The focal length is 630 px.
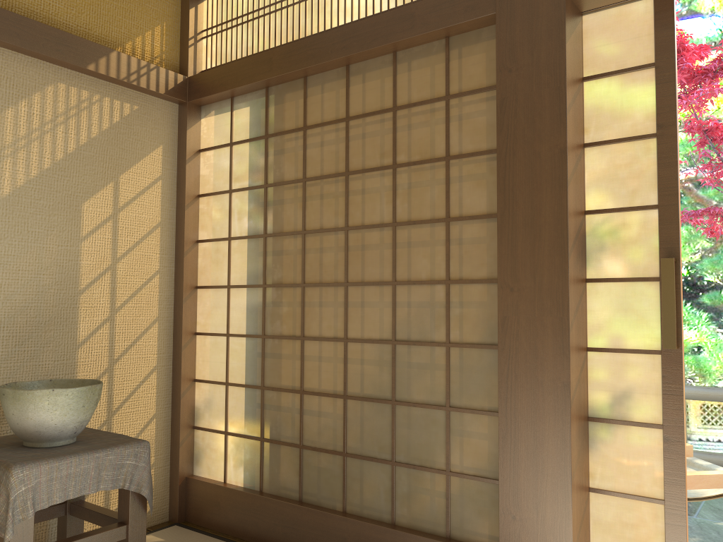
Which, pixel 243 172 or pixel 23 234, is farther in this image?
pixel 243 172

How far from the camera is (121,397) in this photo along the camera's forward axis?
309 centimetres

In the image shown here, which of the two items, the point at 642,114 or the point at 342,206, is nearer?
the point at 642,114

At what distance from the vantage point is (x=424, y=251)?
101 inches

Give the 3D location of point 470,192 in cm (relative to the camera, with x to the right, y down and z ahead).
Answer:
(43, -31, 246)

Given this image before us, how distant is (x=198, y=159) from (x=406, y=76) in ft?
4.40

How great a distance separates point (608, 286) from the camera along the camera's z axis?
2.24 meters

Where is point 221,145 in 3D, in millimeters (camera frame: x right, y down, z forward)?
(-746, -671, 3331)

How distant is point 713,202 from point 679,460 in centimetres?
632

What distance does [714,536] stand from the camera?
3.40 m

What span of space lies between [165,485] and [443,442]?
1.64 meters

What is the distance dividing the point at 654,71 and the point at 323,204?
1446 mm

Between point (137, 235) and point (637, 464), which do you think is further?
point (137, 235)

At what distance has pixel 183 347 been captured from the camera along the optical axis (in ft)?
10.9

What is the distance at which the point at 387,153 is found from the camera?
8.87ft

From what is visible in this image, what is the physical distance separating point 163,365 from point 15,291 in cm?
85

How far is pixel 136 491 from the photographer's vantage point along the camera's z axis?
7.82ft

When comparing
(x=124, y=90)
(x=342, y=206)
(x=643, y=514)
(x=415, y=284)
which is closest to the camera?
(x=643, y=514)

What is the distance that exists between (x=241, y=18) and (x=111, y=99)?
0.79 meters

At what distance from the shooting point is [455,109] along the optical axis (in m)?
2.52

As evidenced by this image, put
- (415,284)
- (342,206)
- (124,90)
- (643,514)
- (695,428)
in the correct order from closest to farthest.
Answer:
1. (643,514)
2. (415,284)
3. (342,206)
4. (124,90)
5. (695,428)

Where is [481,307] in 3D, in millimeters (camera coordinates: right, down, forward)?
(463, 140, 2409)

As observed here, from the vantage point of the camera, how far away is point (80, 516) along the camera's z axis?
260cm
